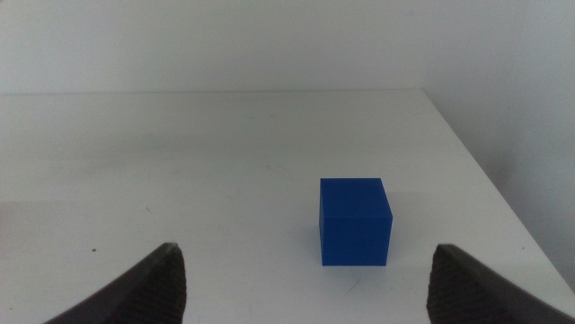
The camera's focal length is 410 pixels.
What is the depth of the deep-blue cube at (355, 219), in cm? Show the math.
True span ≈ 6.8 cm
Edges: (355, 178), (355, 265)
Apparent span = 265 - 178 = 87 px
Depth = focal length × true span / apparent span = 410 × 6.8 / 87 = 32.0 cm
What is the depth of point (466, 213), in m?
0.376
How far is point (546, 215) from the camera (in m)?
0.539
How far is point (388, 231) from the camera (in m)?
0.300
